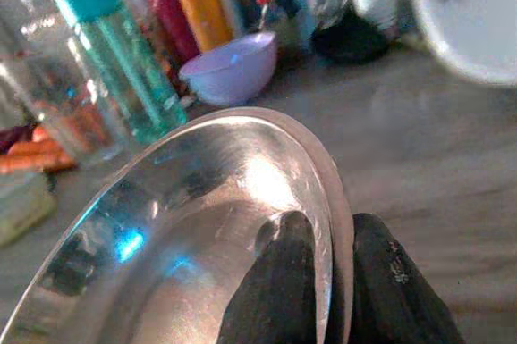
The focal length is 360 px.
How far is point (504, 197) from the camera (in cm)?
19.1
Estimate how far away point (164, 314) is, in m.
0.163
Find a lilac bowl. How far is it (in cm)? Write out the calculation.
Location: (229, 74)
Edge pixels: (193, 91), (275, 56)
Size in pixels = sqrt((275 - 193)^2 + (91 - 56)^2) = 89 px
Physical size ≈ 11.3 cm
Depth = focal length * physical size / size in pixels = 360 * 11.3 / 89 = 45.7 cm
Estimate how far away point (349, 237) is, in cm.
8.1
